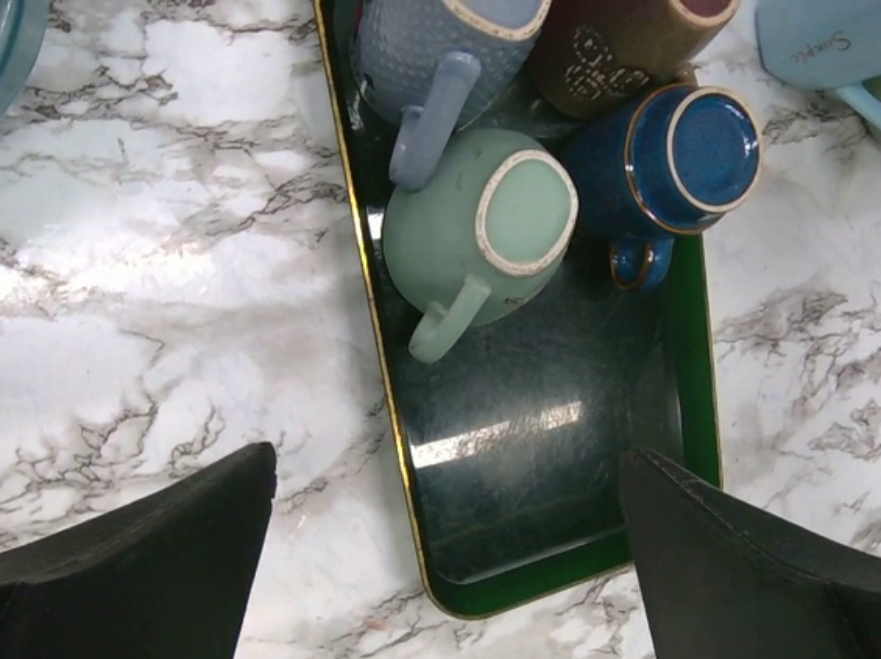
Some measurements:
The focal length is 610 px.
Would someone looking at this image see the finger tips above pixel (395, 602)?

Yes

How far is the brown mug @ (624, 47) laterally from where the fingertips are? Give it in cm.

Right 6.9cm

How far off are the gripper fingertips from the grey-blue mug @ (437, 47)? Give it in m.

Around 0.150m

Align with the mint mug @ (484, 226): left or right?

Right

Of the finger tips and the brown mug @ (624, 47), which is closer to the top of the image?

The brown mug @ (624, 47)

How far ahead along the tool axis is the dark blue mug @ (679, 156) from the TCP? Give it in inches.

Around 5.6in

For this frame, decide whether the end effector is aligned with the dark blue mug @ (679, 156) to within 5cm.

No

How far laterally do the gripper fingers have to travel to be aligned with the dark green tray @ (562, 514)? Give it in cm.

Right 5.7cm

